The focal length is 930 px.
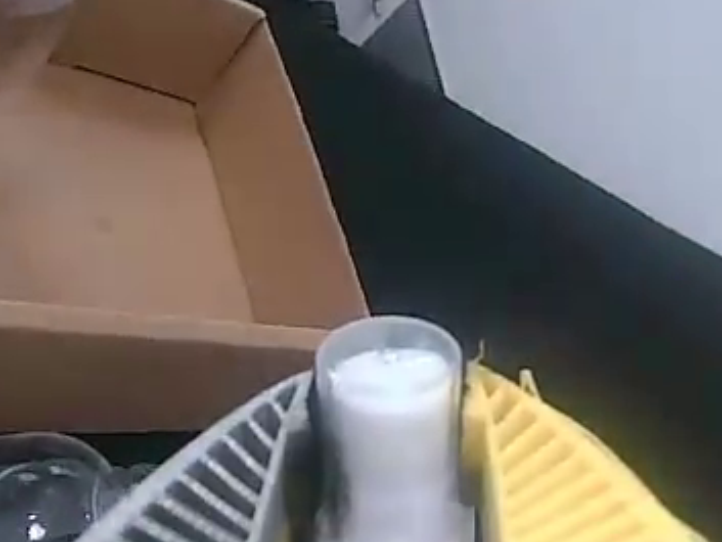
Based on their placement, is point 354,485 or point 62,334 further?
point 62,334

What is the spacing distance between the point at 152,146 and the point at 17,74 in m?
0.110

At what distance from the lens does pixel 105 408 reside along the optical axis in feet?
0.841

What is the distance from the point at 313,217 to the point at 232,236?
0.047 m

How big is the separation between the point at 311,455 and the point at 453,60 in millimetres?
1334

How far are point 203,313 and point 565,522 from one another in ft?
0.778

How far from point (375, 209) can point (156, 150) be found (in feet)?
0.363

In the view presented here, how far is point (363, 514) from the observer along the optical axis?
12.5 cm

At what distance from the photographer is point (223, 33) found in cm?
36.0

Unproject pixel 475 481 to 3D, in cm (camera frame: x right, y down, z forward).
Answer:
(1.5, 2.8, 12.2)

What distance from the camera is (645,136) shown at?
1060 millimetres

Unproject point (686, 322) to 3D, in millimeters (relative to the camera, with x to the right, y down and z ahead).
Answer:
(207, 33, 578)

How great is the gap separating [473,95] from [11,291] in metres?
1.125

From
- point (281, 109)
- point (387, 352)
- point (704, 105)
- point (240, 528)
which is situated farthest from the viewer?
point (704, 105)

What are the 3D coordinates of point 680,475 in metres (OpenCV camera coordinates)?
(0.160, 0.103, 0.456)

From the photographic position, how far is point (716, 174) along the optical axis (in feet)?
3.174

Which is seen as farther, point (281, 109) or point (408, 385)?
point (281, 109)

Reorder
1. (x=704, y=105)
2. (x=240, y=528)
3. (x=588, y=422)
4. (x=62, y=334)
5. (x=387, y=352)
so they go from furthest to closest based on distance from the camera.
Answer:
(x=704, y=105), (x=588, y=422), (x=62, y=334), (x=387, y=352), (x=240, y=528)

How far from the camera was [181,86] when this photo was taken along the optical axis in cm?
37.5

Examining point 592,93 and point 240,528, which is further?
point 592,93

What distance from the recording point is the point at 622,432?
1.469 ft

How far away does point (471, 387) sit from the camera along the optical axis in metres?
0.127

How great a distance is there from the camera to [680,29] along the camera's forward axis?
1.043 metres
